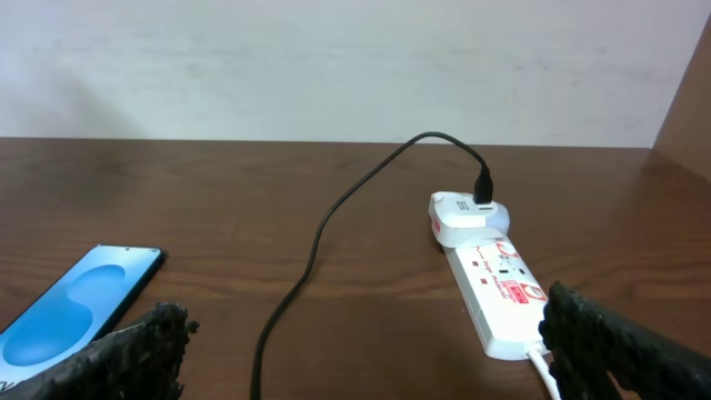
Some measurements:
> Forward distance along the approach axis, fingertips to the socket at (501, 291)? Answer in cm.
16.9
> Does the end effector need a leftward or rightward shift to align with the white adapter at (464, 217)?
right
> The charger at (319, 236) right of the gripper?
No.
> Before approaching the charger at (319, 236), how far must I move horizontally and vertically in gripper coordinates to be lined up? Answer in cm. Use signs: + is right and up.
[-3.7, -12.5]
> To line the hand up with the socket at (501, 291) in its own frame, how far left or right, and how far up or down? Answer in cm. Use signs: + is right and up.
[12.3, -12.3]
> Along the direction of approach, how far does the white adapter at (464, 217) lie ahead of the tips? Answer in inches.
9.1
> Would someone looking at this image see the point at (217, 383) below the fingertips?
Yes.
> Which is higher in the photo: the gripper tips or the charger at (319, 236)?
The charger at (319, 236).
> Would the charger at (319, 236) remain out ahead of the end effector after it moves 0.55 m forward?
No.
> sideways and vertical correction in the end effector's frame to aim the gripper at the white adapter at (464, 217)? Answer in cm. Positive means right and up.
[10.5, -8.6]
